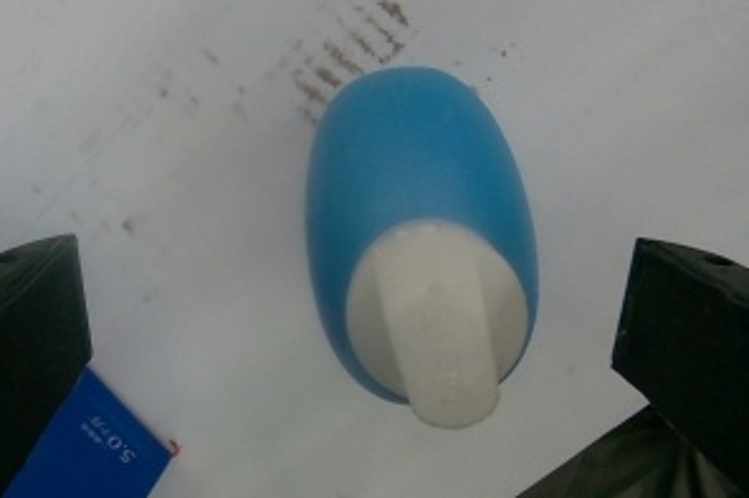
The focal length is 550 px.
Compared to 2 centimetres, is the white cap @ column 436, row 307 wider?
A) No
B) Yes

B)

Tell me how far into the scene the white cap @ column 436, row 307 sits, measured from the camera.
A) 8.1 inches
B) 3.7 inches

B)

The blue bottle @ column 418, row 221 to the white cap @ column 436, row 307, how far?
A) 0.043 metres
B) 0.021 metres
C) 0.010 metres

B)

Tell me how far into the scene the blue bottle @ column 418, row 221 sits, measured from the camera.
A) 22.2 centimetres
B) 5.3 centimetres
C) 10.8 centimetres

C)

